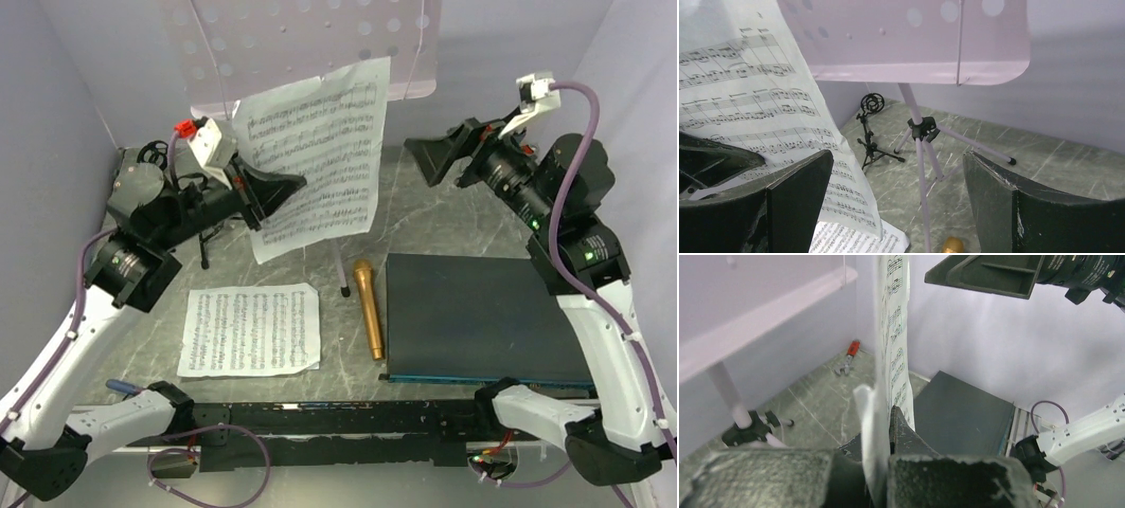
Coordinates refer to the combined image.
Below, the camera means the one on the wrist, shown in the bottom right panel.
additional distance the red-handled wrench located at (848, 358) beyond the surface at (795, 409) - 20.5 centimeters
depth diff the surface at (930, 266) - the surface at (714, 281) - 51.5 centimeters
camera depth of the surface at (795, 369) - 77.8 centimeters
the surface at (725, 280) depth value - 19.4 centimeters
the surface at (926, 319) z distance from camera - 80.9 centimeters
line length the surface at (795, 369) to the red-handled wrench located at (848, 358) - 20.9 centimeters
